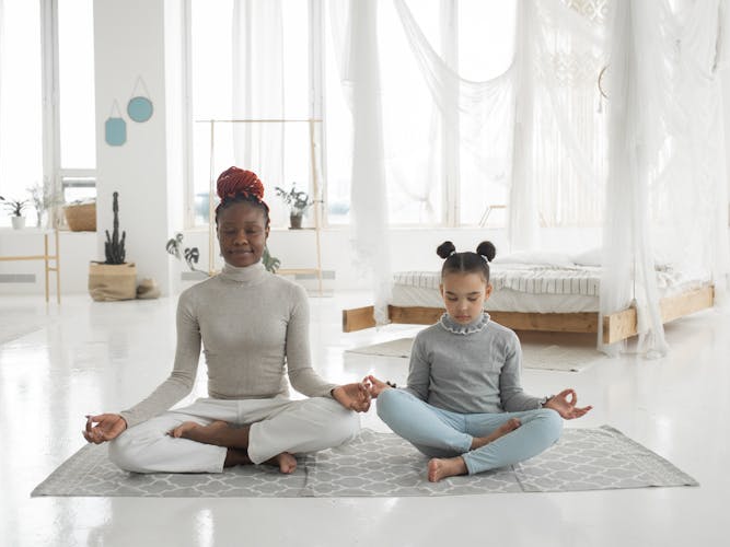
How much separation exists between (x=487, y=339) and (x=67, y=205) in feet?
21.0

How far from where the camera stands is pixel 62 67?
8531 mm

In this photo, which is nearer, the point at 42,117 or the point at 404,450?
the point at 404,450

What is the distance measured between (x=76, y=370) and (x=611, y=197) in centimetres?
272

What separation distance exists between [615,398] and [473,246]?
4.82 meters

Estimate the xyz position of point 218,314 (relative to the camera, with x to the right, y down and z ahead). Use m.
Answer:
(-0.43, 0.12, 2.76)

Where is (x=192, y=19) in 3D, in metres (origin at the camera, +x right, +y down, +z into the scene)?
(-1.57, -2.31, 8.56)

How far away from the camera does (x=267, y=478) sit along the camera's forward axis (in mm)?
2648

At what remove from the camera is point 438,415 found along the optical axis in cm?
275

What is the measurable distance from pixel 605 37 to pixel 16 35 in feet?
19.1

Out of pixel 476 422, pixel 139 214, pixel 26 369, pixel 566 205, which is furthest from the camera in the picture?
pixel 139 214

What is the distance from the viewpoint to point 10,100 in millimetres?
8449

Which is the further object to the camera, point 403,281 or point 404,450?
point 403,281

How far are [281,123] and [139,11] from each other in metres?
1.53

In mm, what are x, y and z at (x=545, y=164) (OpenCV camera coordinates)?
(1224, -738, 6413)

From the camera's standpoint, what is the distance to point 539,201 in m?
6.58

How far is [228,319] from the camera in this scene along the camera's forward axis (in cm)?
276

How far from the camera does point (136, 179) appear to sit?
7983 millimetres

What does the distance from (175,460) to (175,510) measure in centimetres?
29

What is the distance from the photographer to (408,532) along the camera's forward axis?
86.9 inches

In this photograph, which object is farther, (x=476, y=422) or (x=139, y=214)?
(x=139, y=214)

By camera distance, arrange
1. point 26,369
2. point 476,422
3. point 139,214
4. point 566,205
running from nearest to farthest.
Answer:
point 476,422 < point 26,369 < point 566,205 < point 139,214

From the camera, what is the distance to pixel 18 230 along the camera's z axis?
26.8 feet
